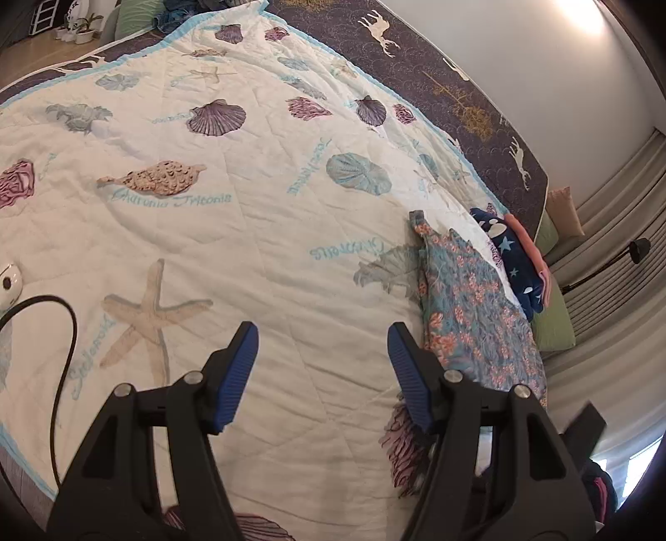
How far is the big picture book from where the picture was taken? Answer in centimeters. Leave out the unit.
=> Big picture book not visible.
